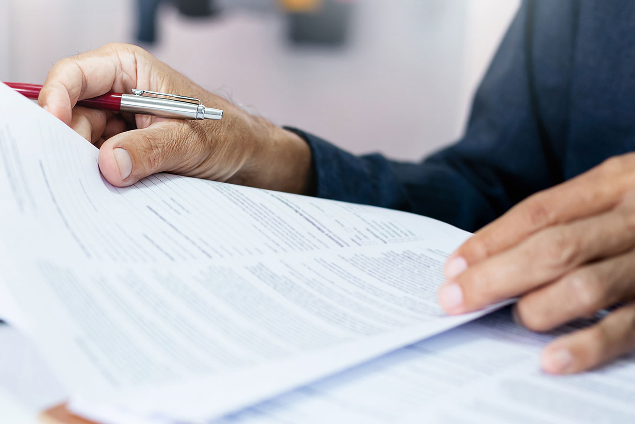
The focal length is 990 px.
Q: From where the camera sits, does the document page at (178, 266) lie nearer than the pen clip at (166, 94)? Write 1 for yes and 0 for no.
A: 1
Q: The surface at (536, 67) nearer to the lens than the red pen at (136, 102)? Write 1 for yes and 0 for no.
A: 0
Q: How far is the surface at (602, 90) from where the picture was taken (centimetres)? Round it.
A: The camera is 83 cm from the surface at (602, 90).
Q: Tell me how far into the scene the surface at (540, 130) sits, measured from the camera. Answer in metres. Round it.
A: It's roughly 0.88 m from the lens.
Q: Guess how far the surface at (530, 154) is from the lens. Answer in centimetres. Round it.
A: Maybe 84 cm.
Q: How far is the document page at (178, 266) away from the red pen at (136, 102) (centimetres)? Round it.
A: About 17 cm apart.
